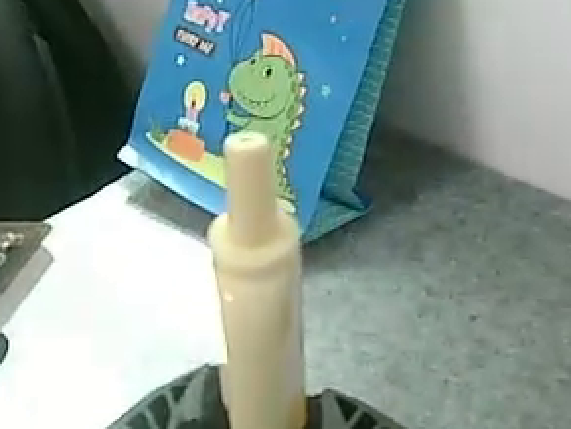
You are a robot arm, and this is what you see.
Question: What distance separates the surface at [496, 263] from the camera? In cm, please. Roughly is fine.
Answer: 57 cm.

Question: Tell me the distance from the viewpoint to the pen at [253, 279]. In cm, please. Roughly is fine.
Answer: 11 cm.

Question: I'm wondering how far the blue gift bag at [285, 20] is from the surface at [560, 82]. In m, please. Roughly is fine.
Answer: 0.20 m.

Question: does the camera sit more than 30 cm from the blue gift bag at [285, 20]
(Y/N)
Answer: Y.

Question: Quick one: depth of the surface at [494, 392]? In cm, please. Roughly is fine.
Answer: 48 cm.

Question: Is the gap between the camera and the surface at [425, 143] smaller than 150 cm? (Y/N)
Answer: Y.

